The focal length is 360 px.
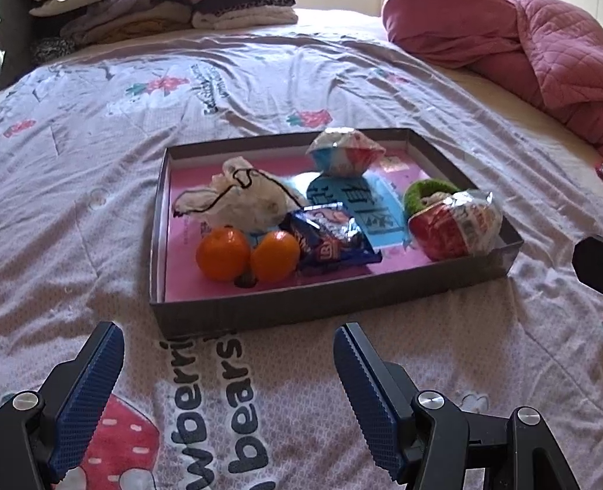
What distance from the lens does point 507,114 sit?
0.613 metres

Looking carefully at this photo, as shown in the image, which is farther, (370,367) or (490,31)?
(490,31)

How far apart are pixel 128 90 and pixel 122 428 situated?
1.907 ft

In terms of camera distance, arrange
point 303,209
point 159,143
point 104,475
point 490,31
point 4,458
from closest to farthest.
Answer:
point 4,458 < point 104,475 < point 303,209 < point 159,143 < point 490,31

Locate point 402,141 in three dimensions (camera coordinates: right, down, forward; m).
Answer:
(0.133, -0.129, 0.436)

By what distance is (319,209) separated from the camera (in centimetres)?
29.2

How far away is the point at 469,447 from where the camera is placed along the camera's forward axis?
0.069 m

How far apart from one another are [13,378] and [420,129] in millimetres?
562

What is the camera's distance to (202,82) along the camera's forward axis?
1.903 feet

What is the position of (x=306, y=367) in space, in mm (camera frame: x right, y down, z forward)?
(5, 76, 216)

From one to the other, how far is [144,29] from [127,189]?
1.009 m

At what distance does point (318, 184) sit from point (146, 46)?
728 millimetres

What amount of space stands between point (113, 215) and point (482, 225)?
0.324m

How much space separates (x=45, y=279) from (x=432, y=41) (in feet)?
3.170

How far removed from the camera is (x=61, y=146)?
408 millimetres

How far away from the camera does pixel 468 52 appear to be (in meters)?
0.758

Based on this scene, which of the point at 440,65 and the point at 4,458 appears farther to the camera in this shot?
the point at 440,65

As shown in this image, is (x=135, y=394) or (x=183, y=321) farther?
(x=183, y=321)

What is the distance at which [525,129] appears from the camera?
0.570m

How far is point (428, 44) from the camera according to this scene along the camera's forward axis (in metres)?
0.800

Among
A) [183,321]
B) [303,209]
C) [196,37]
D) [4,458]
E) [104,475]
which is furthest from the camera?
[196,37]

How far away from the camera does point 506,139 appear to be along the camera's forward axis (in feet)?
1.606

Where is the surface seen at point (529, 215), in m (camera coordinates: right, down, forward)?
(0.263, -0.030, 0.352)
